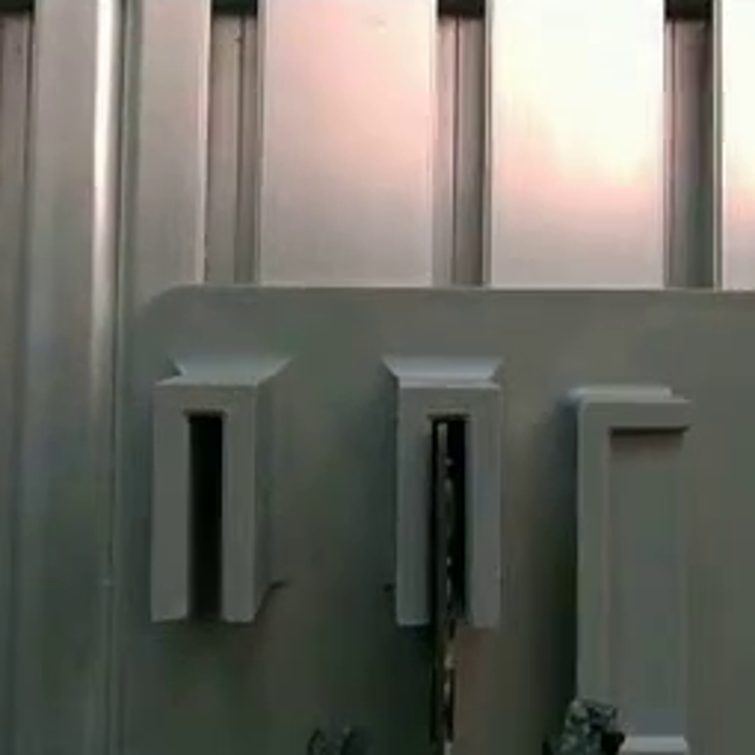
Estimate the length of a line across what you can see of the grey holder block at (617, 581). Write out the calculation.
Actual span ≈ 1.8 cm
Edge pixels: (578, 581), (688, 581)
Span in the image = 688 - 578 = 110 px
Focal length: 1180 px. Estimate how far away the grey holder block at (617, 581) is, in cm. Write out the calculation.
Distance = focal length * actual span / span in the image = 1180 * 1.8 / 110 = 19.3 cm
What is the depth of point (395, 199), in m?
0.20
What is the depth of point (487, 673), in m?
0.19
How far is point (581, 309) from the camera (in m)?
0.20
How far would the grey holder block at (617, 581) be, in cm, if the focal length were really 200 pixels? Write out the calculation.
Distance = focal length * actual span / span in the image = 200 * 1.8 / 110 = 3.3 cm
